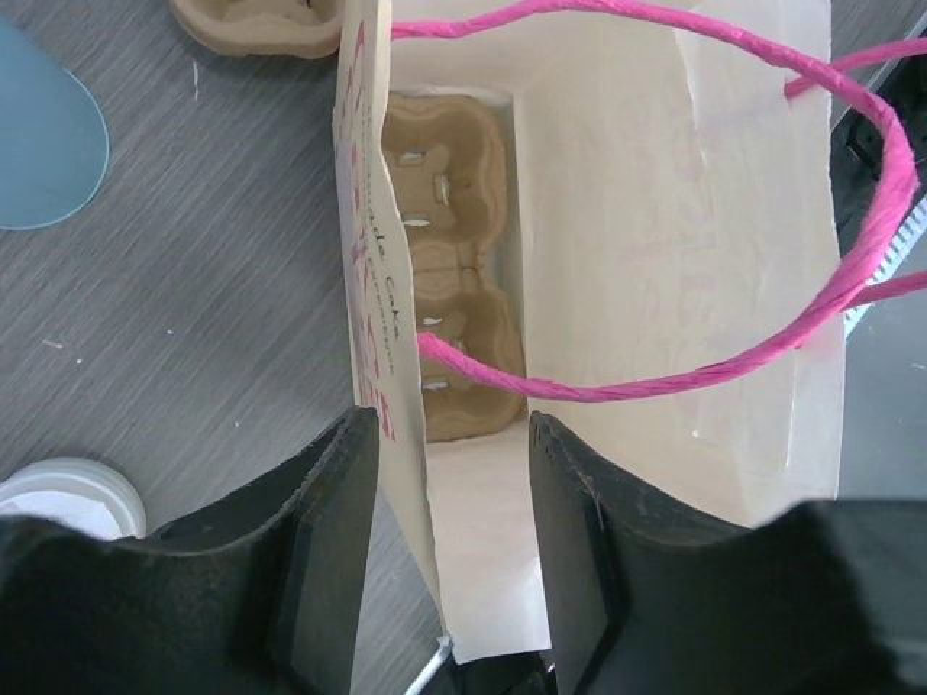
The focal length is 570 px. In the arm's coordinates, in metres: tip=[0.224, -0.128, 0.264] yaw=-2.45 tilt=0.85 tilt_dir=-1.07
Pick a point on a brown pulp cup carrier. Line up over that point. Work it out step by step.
Brown pulp cup carrier: pixel (442, 141)
Going straight down, the gripper lands at: (381, 360)
Gap right in the picture: about 0.041 m
Gap up in the picture: about 0.148 m
Picture right, in the arm's axes = (cos(yaw), sin(yaw)) = (cos(-2.45), sin(-2.45)) = (-0.770, -0.638)
Picture up, in the arm's axes = (-sin(yaw), cos(yaw)) = (0.638, -0.770)
Move = gap right * picture right + gap up * picture up = 0.041 * (-0.770, -0.638) + 0.148 * (0.638, -0.770) = (0.063, -0.140) m
New position = tip + move = (0.224, -0.128) + (0.063, -0.140) = (0.287, -0.268) m
Distance to move = sqrt(0.063^2 + (-0.140)^2) = 0.154 m
Lined up before the move (within 0.02 m)? 0.154 >= 0.02, so no
